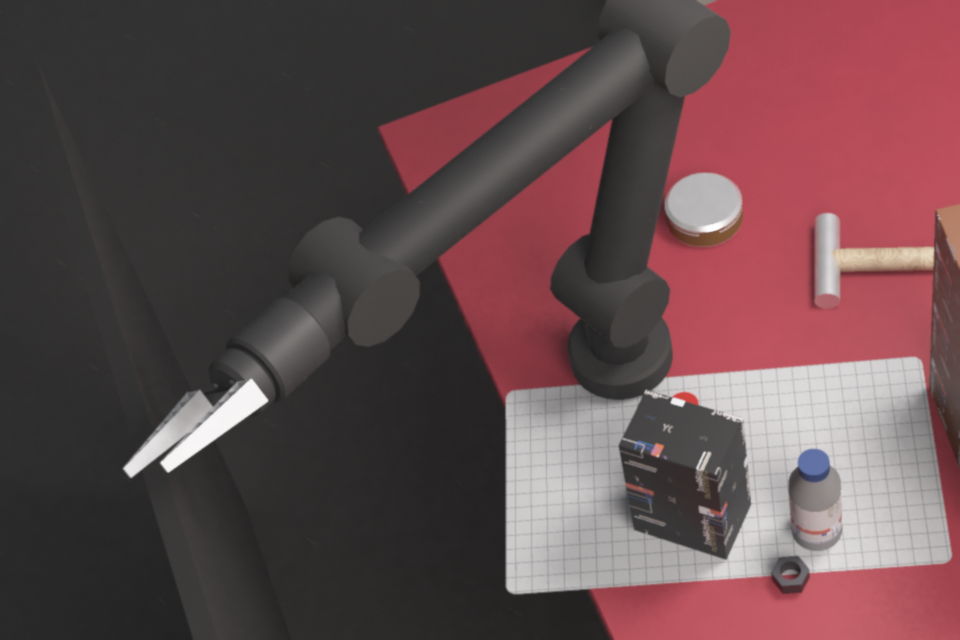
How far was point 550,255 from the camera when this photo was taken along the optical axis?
226.2cm

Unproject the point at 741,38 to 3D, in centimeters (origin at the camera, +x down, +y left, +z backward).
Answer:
(-33.7, -31.3, -241.6)

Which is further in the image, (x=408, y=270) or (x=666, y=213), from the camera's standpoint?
(x=666, y=213)

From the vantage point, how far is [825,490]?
1912 mm

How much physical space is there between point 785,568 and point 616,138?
451 mm

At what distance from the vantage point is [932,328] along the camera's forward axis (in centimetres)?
199.2

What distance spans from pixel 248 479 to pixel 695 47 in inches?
51.81

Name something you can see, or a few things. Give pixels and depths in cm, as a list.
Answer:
- nut (786, 566): 197.2 cm
- bottle (815, 501): 191.6 cm

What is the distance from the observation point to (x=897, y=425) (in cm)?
205.8

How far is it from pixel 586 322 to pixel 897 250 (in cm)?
36.0

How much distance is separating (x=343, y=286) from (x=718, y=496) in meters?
0.409

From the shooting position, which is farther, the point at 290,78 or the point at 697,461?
the point at 290,78

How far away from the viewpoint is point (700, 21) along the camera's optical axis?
5.964 ft

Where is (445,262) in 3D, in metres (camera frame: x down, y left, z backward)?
(-0.065, 0.039, -2.280)

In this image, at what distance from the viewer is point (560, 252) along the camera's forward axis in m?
2.263

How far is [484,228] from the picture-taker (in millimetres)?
2301

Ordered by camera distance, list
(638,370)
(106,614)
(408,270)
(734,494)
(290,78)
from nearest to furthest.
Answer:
(408,270) → (734,494) → (638,370) → (106,614) → (290,78)

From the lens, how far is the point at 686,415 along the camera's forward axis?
191.6 centimetres
